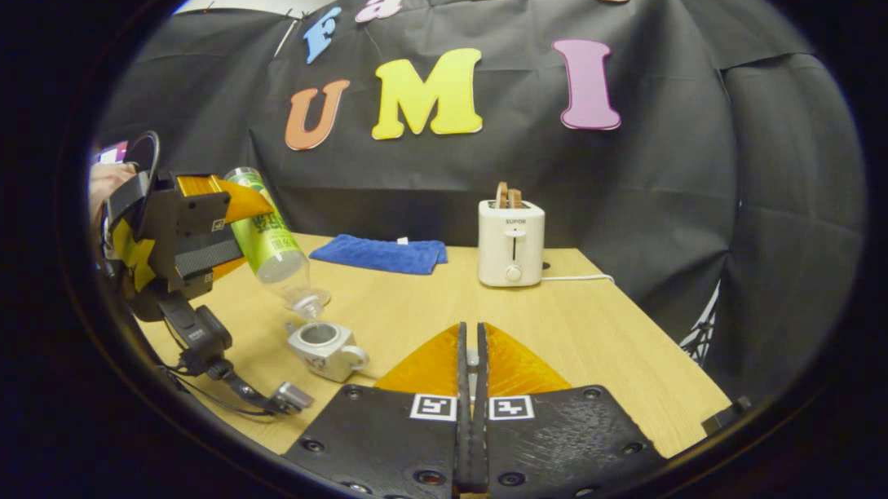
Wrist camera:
narrower than 10in, the white toaster? (Y/N) Answer: Y.
Work out how far the bottle is from the camera's viewpoint. Answer: That's 7.8in.
Please compute the straight-line distance between the bottle seen at 280,263 and the white toaster seen at 511,224. Answer: roughly 14.8in
